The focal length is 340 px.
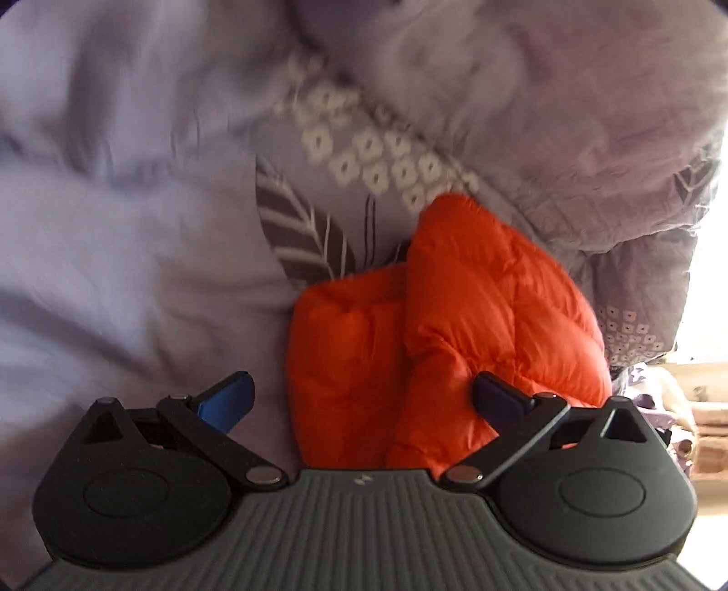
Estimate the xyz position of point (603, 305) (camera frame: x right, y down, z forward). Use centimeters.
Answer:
(41.7, -0.1, 49.2)

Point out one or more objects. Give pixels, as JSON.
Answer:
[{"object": "duvet", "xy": [135, 272]}]

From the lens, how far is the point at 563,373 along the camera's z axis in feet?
0.49

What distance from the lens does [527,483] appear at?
0.06 metres

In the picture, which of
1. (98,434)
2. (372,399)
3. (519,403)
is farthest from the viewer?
(372,399)

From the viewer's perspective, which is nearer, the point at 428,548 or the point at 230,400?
the point at 428,548

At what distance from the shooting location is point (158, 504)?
4.7 cm

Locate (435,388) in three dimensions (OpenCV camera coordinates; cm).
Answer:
(2.9, 3.5, 13.8)

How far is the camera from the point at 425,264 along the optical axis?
0.16 meters

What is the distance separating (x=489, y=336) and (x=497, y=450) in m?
0.08

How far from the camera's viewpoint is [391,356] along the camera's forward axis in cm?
15.8

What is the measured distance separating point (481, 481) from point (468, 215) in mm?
141

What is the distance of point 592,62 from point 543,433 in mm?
235

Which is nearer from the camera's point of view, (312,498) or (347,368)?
(312,498)

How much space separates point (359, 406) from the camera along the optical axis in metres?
0.15

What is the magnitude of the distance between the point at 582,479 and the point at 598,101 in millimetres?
260

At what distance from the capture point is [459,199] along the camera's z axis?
0.17 metres

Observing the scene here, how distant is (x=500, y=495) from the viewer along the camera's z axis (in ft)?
0.18
